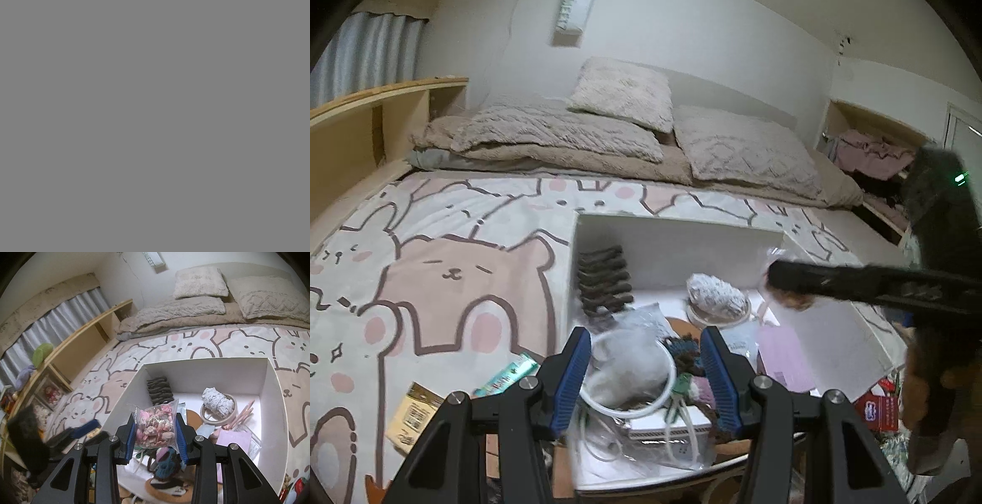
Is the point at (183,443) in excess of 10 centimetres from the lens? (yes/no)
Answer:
no
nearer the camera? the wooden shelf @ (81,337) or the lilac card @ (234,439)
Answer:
lilac card
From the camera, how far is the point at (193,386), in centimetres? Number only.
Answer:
29.9
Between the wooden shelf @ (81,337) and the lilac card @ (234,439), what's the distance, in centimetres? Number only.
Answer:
121.7
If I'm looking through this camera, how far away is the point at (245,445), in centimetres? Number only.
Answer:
13.9
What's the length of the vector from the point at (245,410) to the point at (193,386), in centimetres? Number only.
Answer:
15.2
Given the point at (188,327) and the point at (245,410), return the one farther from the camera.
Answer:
point at (188,327)
